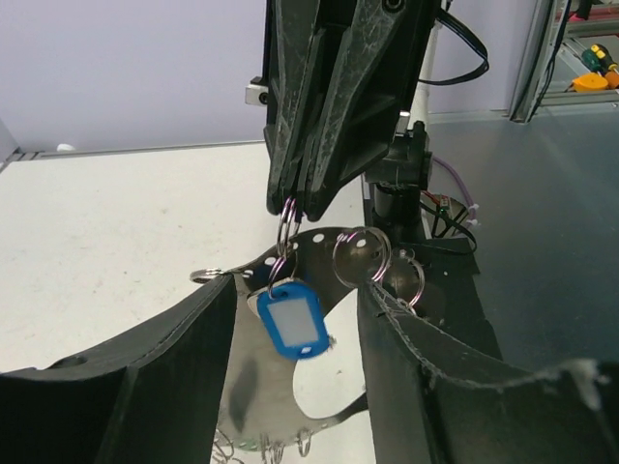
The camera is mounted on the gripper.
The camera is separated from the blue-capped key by 0.15 m.
